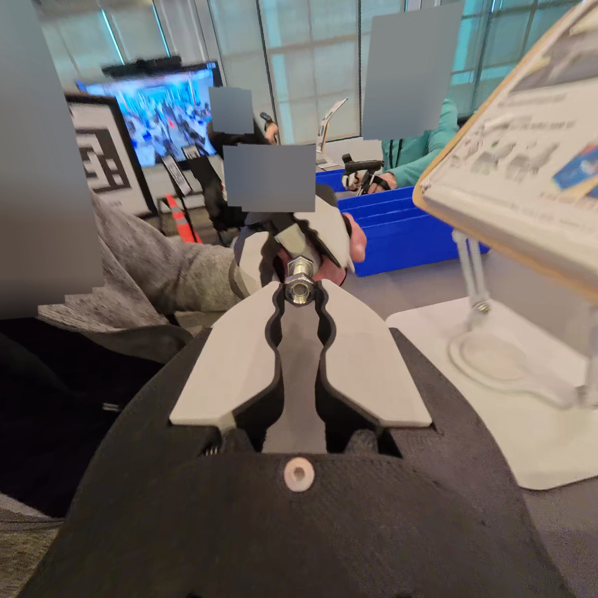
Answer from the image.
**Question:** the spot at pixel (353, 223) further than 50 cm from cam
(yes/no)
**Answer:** no

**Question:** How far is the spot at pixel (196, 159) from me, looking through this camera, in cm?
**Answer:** 260.6 cm

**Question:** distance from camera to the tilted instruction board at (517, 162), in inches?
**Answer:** 8.3 in

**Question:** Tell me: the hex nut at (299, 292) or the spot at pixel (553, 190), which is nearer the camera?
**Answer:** the hex nut at (299, 292)

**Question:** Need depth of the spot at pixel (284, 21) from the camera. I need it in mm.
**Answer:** 3743 mm

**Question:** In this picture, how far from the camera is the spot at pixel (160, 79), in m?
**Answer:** 3.188 m

